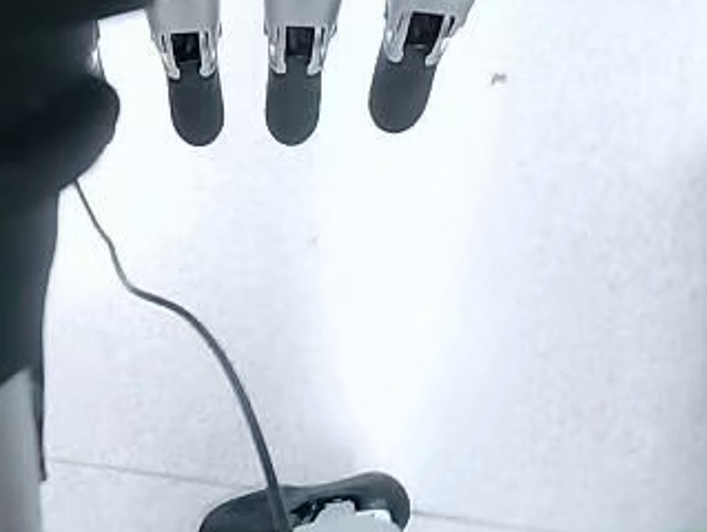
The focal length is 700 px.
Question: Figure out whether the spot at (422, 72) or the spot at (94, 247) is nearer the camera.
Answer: It looks like the spot at (422, 72) is nearer.

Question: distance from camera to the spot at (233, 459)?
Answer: 60.6 cm, roughly.

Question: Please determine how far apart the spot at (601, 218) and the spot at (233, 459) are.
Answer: Best guess: 37.3 cm.

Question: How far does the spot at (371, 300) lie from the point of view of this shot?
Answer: Somewhere near 62.6 cm.

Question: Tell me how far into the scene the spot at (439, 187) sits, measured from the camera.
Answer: I'd estimate 64.1 cm.

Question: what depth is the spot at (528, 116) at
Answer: I'd say 65.4 cm.

